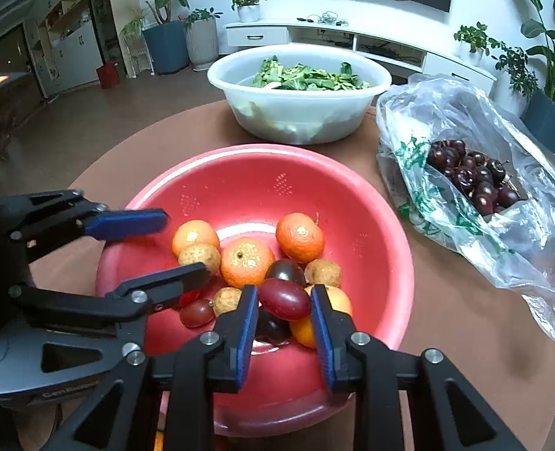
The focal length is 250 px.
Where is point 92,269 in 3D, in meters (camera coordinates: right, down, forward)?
(-0.183, 0.043, 0.191)

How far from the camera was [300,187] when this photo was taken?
195mm

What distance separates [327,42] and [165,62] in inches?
57.45

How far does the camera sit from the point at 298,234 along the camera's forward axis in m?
0.167

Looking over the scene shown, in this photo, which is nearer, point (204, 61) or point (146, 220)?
point (146, 220)

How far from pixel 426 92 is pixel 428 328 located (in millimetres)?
226

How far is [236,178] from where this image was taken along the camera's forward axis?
19.8 cm

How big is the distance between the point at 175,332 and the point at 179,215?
0.298 ft

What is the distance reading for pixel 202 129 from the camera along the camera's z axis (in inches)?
12.70

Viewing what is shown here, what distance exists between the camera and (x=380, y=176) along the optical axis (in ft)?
0.817

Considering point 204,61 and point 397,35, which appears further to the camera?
point 204,61

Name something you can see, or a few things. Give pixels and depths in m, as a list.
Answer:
- red bowl (386,231): 0.142 m
- dark plum (271,329): 0.142 m
- white basin (298,114): 0.234 m
- red grape tomato (284,299): 0.111 m

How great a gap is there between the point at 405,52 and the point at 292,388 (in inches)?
79.82

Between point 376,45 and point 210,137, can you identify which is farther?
point 376,45

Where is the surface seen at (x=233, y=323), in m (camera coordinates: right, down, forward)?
(-0.017, 0.037, 0.088)

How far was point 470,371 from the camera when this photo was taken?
12.4 centimetres

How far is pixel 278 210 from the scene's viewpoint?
0.209 m

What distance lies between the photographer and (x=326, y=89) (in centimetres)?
27.4
